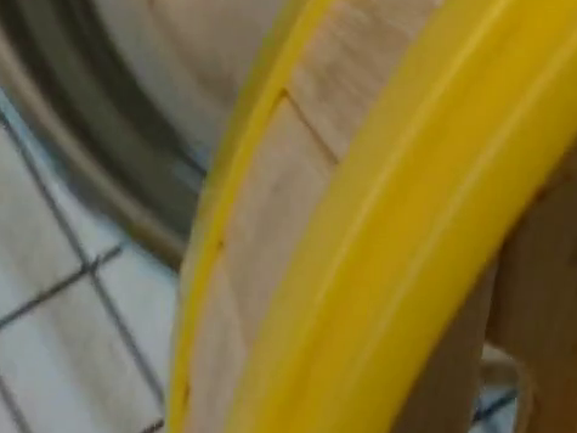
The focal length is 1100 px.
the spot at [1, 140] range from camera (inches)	12.1
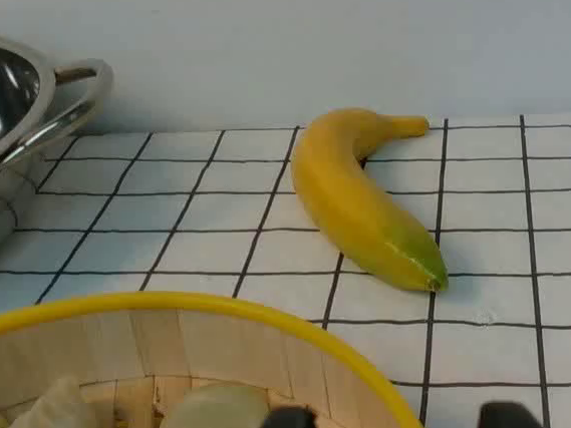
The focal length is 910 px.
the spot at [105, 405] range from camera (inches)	13.5
